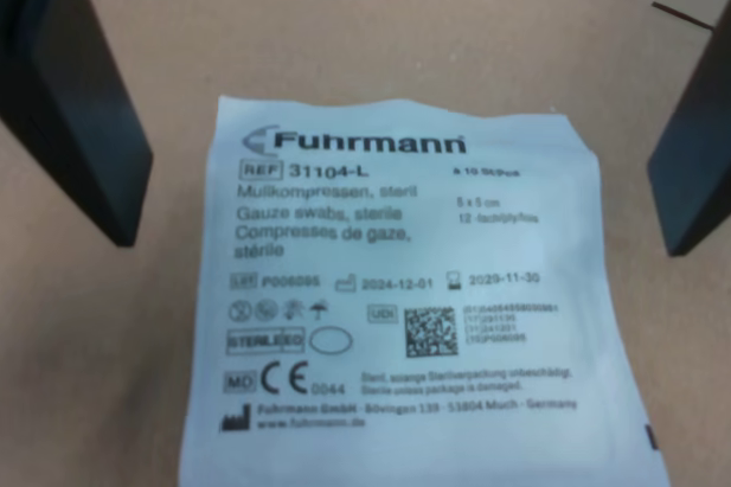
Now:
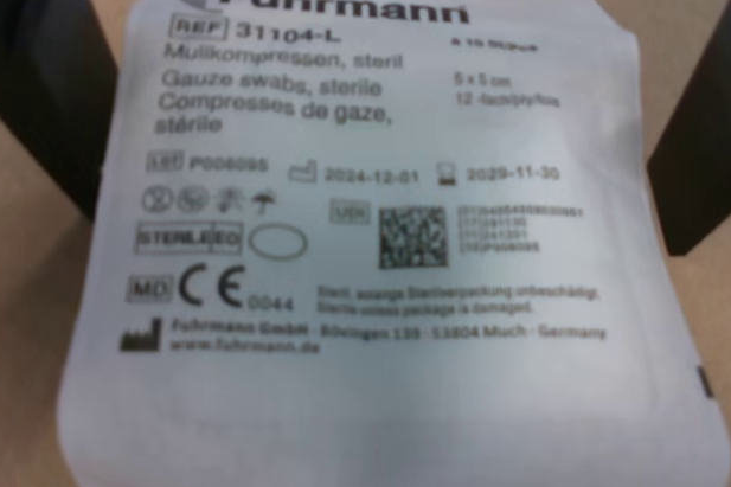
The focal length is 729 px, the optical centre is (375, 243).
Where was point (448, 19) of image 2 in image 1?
[450, 150]
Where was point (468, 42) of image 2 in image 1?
[466, 170]
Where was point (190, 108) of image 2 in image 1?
[259, 237]
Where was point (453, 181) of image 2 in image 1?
[459, 286]
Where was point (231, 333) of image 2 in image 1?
[301, 414]
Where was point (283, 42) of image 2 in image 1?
[325, 178]
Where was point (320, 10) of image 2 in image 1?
[351, 148]
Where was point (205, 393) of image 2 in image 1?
[285, 460]
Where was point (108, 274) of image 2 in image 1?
[208, 371]
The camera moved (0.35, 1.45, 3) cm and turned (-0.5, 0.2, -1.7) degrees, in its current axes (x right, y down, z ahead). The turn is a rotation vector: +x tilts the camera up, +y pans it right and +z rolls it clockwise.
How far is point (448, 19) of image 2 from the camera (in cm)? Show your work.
In image 1: (450, 150)
Lens distortion: small
Corrected for the turn = (450, 150) rotated by (0.5, -0.2, 1.7) degrees = (450, 146)
Disparity in y = 146 − 19 = 127 px
Pixels from centre = 146 − 243 = -97 px
Depth = (focal length × move down − pixels from centre × move ahead) / disparity = (729 × 1.45 − (-97) × 3) / 127 = (1057.05 − (-291)) / 127 = 1348.05 / 127 = 10.6 cm
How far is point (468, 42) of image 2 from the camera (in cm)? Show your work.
In image 1: (466, 170)
Lens distortion: small
Corrected for the turn = (466, 170) rotated by (0.5, -0.2, 1.7) degrees = (466, 166)
Disparity in y = 166 − 42 = 124 px
Pixels from centre = 166 − 243 = -77 px
Depth = (focal length × move down − pixels from centre × move ahead) / disparity = (729 × 1.45 − (-77) × 3) / 124 = (1057.05 − (-231)) / 124 = 1288.05 / 124 = 10.4 cm
